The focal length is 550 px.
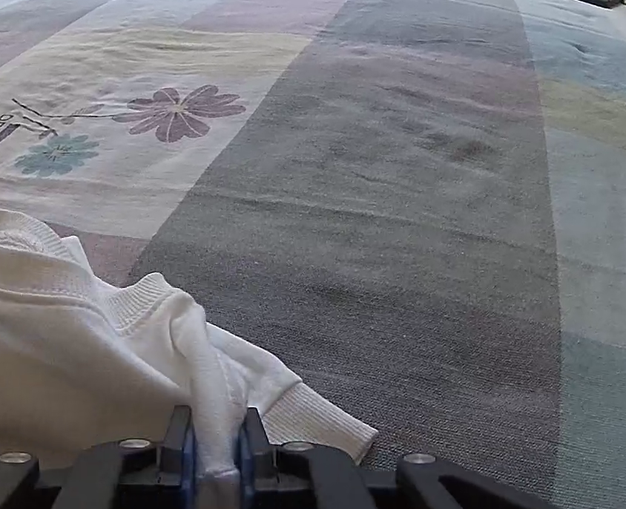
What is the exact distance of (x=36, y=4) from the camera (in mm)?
762

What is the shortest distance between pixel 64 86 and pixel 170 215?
26.5 centimetres

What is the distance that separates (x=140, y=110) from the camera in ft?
1.46

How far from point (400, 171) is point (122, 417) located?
0.938 ft

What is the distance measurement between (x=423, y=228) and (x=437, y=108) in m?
0.16

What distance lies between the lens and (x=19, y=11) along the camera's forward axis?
2.397ft

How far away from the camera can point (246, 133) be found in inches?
16.15

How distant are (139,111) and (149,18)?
267 mm

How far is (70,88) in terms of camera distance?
1.591 feet

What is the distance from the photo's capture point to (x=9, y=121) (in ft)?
1.45

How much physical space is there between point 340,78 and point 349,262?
0.24 meters

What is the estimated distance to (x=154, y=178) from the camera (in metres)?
0.37

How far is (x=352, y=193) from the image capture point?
13.88 inches

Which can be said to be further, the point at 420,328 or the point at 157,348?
the point at 420,328

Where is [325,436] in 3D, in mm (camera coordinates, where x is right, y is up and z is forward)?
(7, -73, 216)

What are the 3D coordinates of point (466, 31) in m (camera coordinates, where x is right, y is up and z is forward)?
(0.191, 0.263, 0.606)

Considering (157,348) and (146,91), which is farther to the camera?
(146,91)

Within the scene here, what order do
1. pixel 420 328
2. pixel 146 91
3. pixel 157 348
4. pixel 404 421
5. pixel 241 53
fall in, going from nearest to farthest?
pixel 157 348
pixel 404 421
pixel 420 328
pixel 146 91
pixel 241 53

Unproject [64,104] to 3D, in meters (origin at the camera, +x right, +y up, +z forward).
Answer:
(-0.222, 0.142, 0.459)

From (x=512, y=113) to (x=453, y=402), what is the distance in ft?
0.99

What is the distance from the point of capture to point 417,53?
21.08 inches

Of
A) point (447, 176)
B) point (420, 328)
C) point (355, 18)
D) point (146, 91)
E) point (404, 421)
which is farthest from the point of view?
point (355, 18)
